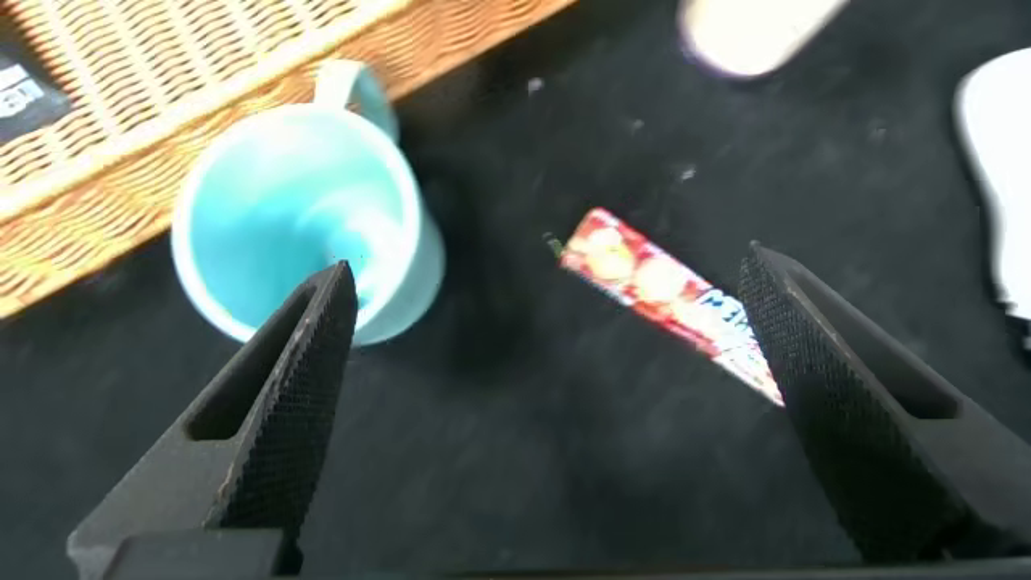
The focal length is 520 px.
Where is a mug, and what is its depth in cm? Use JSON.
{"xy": [298, 242], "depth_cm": 24.5}
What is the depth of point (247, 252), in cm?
20.6
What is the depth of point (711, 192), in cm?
26.1
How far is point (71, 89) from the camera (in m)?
0.27
